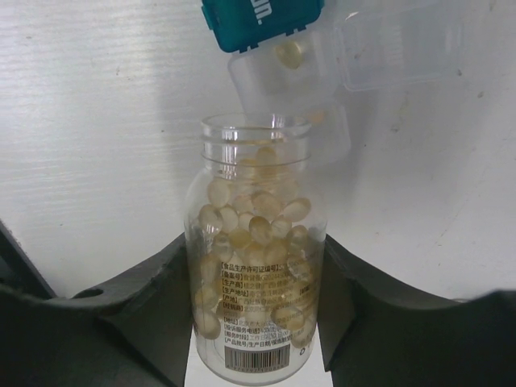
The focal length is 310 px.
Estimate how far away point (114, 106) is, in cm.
15.1
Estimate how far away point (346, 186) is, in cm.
17.5
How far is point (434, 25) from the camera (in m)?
0.129
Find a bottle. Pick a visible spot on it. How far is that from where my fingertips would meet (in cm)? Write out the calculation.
Where the fingertips would meet: pixel (256, 233), depth ≈ 14.9 cm
Bottle: pixel (255, 218), depth ≈ 9.9 cm
Ahead = object depth − fingertip depth = 9.9 − 14.9 = -5.0 cm
Right of the fingertips ≈ 0.0 cm
Down from the fingertips ≈ -1.1 cm
Straight-line distance = √(ahead² + right² + down²) = √((-5.0)² + 0.0² + (-1.1)²) = 5.1 cm
